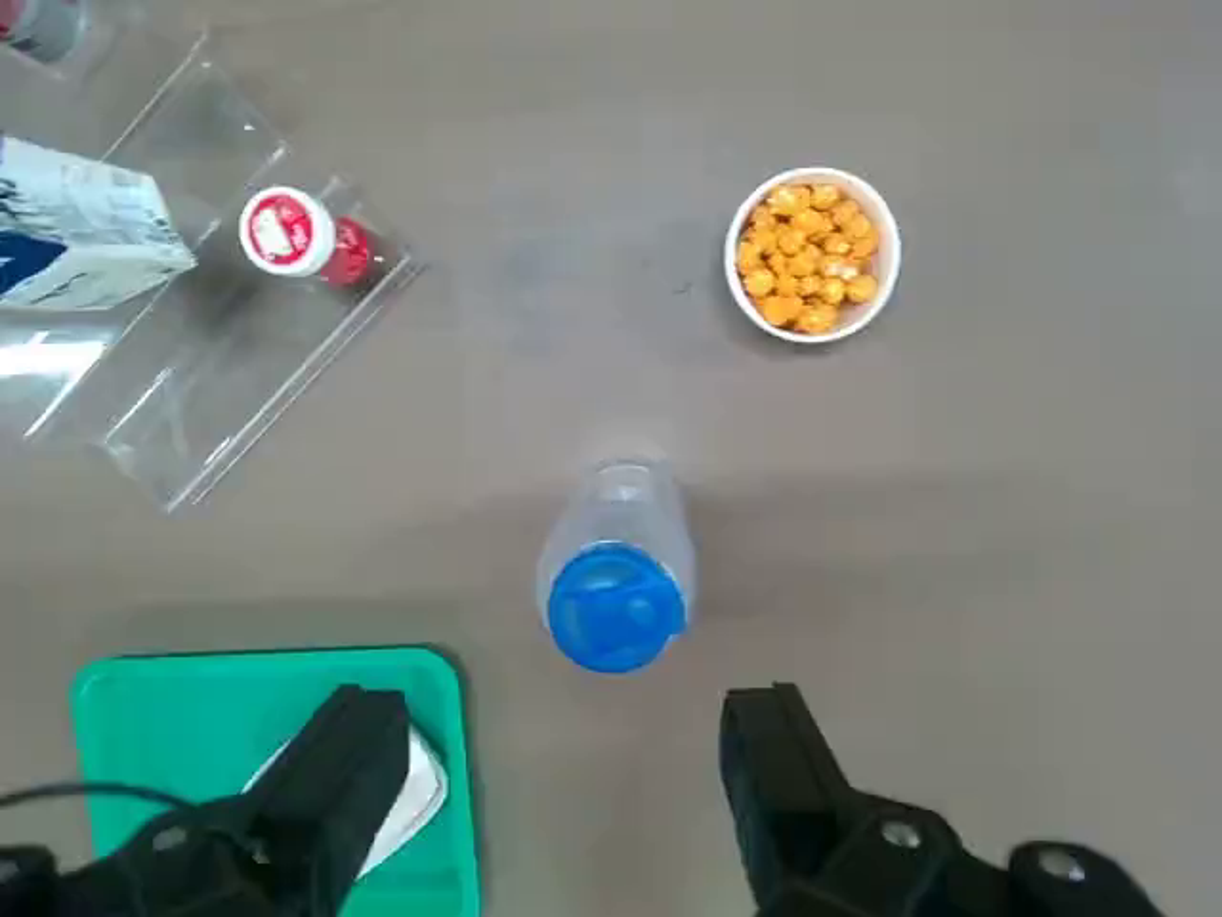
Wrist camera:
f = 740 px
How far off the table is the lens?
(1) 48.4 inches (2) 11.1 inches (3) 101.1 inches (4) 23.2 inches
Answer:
(4) 23.2 inches
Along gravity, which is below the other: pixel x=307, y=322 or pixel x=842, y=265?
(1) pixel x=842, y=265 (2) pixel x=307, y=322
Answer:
(2) pixel x=307, y=322
